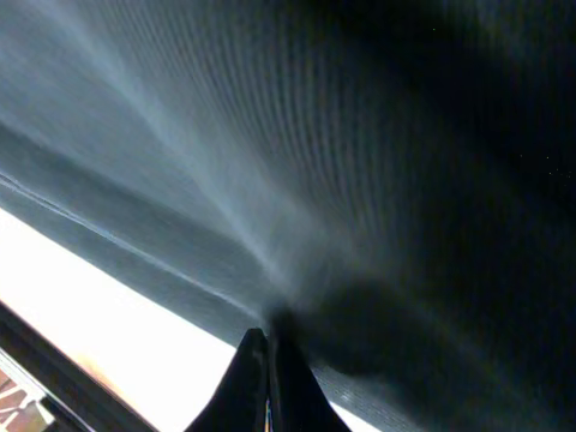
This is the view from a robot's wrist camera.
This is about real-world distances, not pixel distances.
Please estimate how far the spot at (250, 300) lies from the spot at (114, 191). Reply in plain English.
The Euclidean distance from the spot at (250, 300) to the spot at (114, 191) measures 0.048 m.
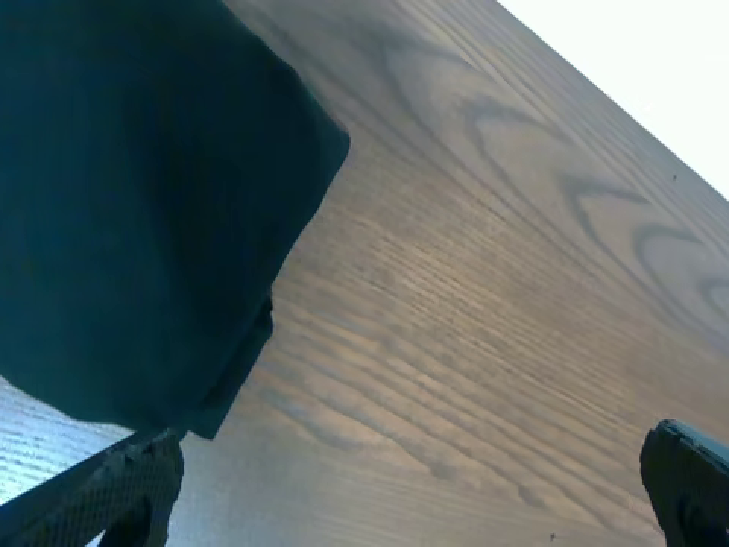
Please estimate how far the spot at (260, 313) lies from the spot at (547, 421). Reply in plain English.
The Euclidean distance from the spot at (260, 313) to the spot at (547, 421) measures 0.245 m.
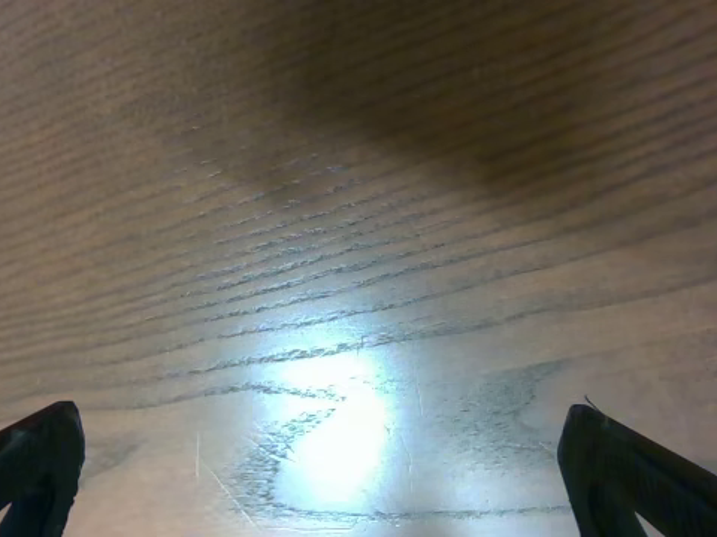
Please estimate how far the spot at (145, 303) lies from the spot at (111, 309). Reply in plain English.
The Euclidean distance from the spot at (145, 303) to the spot at (111, 309) measures 0.015 m.
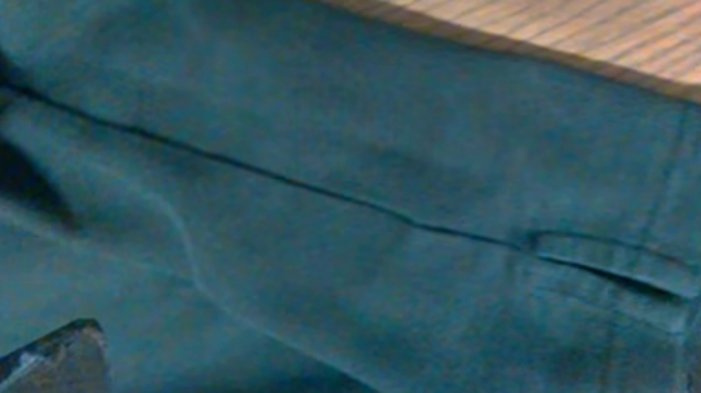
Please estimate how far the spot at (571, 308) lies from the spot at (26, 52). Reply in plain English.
The Euclidean distance from the spot at (571, 308) to the spot at (26, 52) measures 0.186 m.
